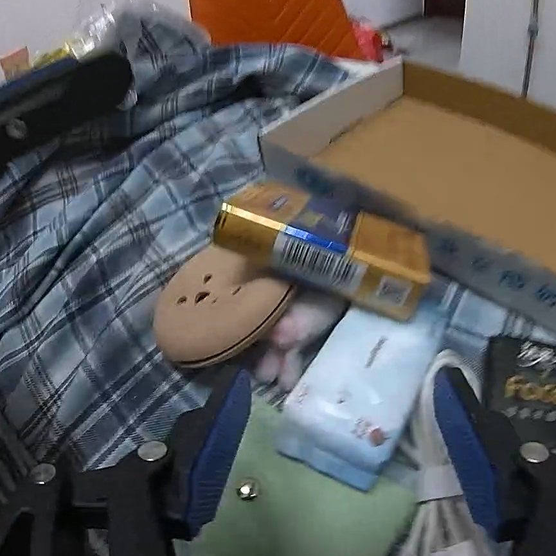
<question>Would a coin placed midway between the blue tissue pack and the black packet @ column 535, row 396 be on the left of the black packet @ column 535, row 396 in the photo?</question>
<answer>yes</answer>
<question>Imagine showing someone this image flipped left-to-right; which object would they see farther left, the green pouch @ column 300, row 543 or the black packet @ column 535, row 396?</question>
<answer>the black packet</answer>
